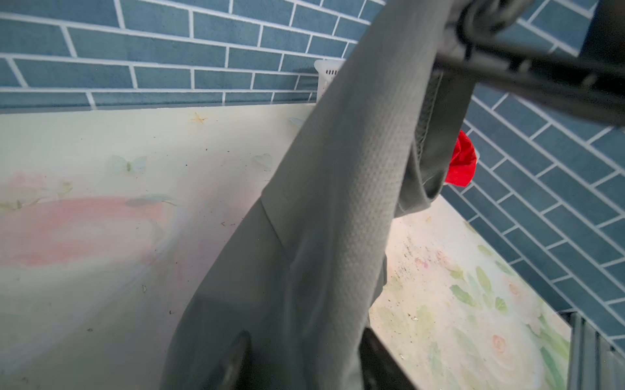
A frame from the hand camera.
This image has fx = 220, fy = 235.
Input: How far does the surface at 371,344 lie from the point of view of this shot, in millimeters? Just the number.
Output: 79
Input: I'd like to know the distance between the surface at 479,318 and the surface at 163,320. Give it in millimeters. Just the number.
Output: 465
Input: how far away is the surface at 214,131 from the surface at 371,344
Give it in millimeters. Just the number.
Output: 408
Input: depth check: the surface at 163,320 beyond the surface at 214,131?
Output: No
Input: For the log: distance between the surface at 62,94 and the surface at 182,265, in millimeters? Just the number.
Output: 317
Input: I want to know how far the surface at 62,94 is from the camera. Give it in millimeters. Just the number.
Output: 322
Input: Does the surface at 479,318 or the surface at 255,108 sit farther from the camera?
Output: surface at 255,108
